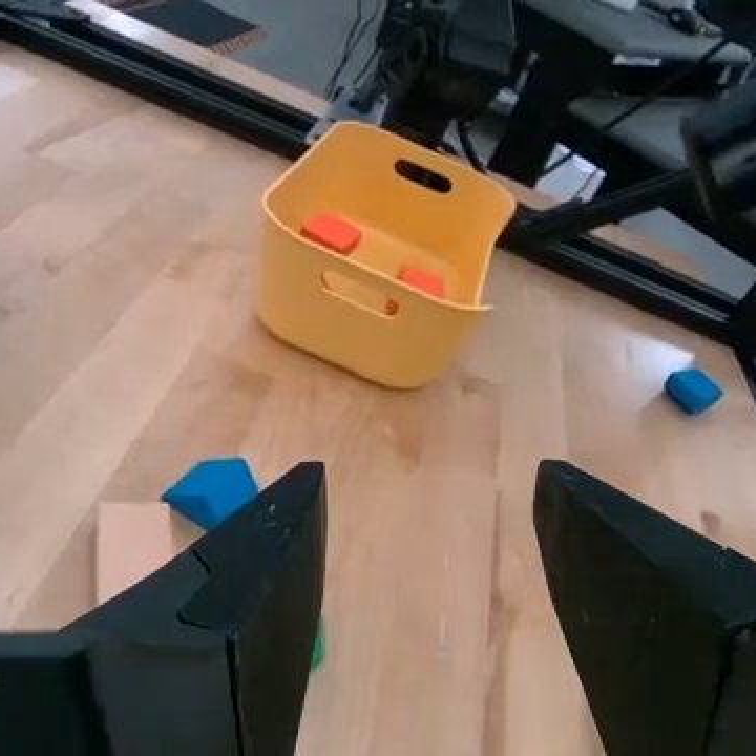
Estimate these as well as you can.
Q1. If I poke the blue block seen at 213,492 on its right side, will it slide toward the centre of the photo?
A1. no

Q2. If this photo were flipped left to right, which half would the blue block seen at 213,492 appear in, left or right?
A2. right

